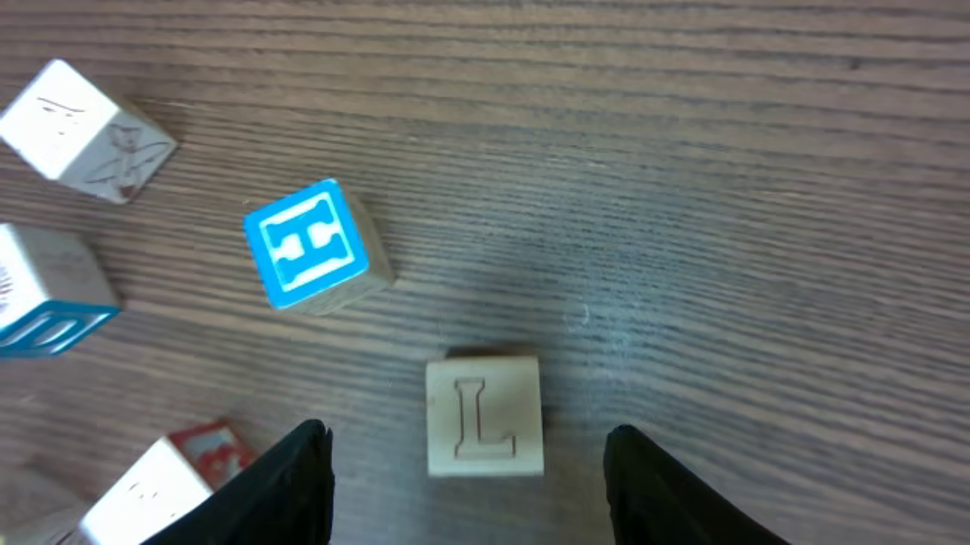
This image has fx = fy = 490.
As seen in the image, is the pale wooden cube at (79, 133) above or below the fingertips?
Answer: Above
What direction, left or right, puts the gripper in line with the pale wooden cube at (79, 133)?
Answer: Left
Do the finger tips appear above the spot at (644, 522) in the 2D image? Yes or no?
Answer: Yes
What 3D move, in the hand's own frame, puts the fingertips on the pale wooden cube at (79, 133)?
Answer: 12.5 cm left, 4.7 cm up and 8.2 cm forward
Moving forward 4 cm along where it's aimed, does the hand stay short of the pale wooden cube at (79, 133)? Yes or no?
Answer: Yes
